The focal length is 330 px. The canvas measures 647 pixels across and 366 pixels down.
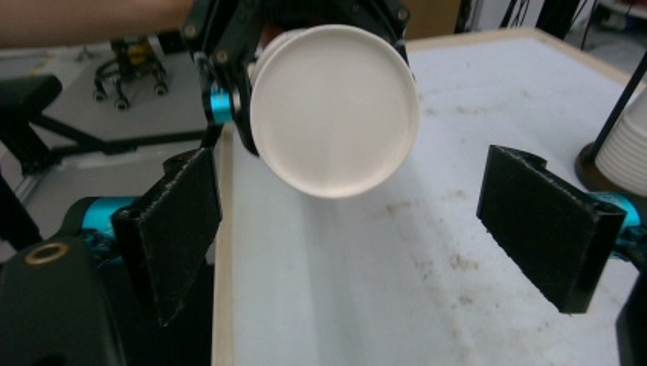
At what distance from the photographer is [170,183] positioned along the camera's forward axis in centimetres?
7.9

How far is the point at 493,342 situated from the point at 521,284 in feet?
0.171

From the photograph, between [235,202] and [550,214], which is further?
[235,202]

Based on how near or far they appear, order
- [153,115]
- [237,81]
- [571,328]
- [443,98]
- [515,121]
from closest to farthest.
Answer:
1. [237,81]
2. [571,328]
3. [515,121]
4. [443,98]
5. [153,115]

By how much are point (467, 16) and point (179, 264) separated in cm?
248.7

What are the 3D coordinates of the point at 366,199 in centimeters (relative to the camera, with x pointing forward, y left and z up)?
(31.1, -4.1, -1.5)

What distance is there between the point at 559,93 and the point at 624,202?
0.438 meters

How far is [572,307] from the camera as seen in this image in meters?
0.071

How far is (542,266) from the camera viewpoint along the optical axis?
3.10 inches

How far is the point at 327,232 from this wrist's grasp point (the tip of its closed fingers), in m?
0.177

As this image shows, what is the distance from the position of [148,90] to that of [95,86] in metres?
0.274

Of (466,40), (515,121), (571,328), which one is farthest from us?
(466,40)

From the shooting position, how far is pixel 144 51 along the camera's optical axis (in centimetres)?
205.5

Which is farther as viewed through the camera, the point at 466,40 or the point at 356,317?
the point at 466,40

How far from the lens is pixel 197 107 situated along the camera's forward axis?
1746 mm

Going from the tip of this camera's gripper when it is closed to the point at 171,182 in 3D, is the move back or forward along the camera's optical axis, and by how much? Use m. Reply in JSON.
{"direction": "back", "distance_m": 0.032}

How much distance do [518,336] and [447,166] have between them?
16.9cm

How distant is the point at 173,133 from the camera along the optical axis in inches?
60.24

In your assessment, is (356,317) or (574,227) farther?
(356,317)

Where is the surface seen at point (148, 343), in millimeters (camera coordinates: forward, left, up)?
(368, 195, -181)

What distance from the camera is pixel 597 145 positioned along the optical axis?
30.2 cm

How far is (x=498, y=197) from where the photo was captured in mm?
96

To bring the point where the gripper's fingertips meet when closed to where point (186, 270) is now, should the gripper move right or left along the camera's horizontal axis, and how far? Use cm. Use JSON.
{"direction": "left", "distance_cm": 4.3}

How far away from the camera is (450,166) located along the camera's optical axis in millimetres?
336

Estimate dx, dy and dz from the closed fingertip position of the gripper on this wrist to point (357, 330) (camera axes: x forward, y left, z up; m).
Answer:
(0.112, -0.015, -0.094)

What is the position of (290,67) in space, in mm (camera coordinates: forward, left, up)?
(101, 10, 35)

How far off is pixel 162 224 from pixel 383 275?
20.7 cm
